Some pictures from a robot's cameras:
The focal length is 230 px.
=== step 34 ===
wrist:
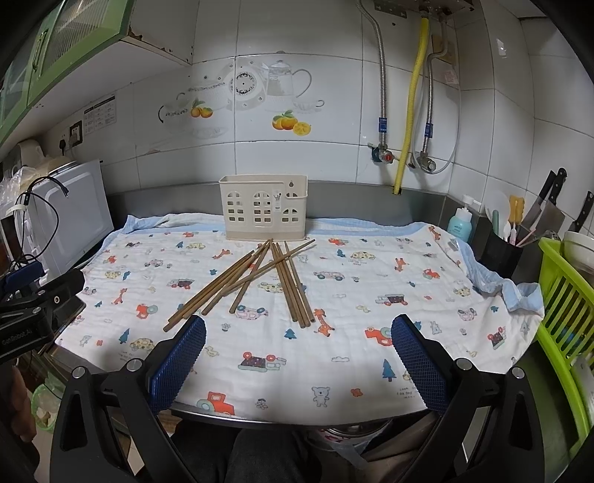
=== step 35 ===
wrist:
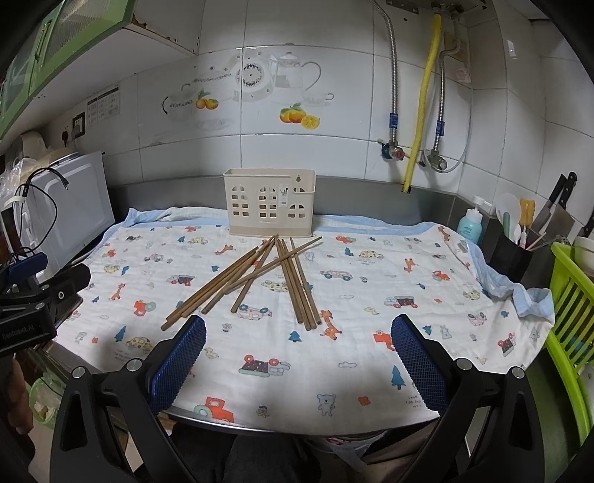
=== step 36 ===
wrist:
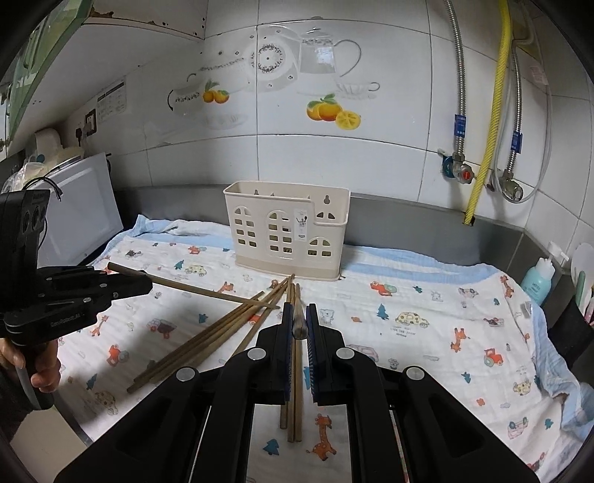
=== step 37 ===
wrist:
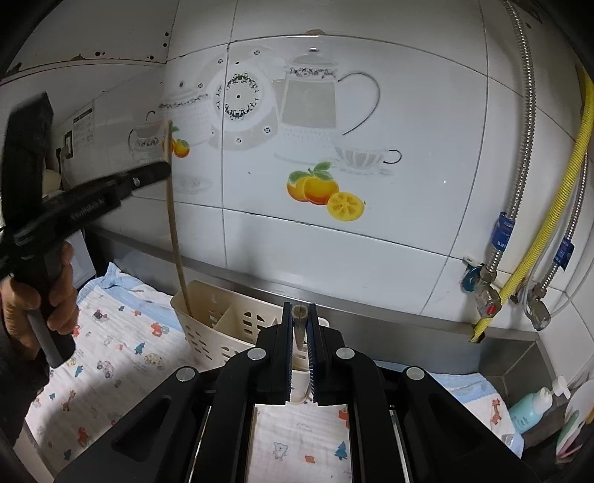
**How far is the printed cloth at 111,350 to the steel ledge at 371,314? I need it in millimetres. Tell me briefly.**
Around 475 millimetres, point to point.

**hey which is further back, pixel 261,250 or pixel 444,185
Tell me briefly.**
Looks like pixel 261,250.

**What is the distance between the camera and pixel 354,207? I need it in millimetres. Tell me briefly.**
272 millimetres, roughly.

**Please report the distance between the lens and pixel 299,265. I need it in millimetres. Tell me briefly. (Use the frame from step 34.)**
Close to 448 millimetres.

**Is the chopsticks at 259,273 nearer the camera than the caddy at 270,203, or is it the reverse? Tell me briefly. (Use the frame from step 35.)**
Should be the chopsticks.

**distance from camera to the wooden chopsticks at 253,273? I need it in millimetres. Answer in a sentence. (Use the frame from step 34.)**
I'd say 403 millimetres.

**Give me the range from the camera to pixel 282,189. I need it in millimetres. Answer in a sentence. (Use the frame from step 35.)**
It's roughly 450 millimetres from the lens.

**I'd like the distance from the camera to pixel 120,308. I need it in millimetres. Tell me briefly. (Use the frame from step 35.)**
Looks like 292 millimetres.

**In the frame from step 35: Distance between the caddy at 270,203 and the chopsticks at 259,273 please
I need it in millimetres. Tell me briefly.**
Estimated: 159 millimetres.

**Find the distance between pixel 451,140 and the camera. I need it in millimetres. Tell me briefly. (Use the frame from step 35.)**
491 millimetres or so.

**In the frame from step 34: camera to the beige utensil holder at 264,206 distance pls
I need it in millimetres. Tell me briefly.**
485 millimetres from the camera.

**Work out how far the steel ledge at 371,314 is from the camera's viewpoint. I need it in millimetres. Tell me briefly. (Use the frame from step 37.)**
Looks like 318 millimetres.

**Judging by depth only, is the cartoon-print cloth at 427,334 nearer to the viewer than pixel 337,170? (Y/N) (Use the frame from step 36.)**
Y.

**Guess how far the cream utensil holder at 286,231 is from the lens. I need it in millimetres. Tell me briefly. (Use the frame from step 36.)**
Close to 337 millimetres.

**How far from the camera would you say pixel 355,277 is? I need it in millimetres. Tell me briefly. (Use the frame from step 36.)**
Roughly 392 millimetres from the viewpoint.

